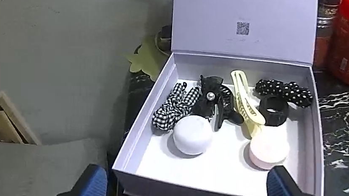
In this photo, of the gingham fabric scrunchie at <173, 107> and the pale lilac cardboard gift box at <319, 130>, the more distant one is the gingham fabric scrunchie.
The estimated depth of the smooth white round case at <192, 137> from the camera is 31.8 cm.
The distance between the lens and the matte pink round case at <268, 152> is 30.4 cm.
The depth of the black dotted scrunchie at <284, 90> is 34.8 cm.
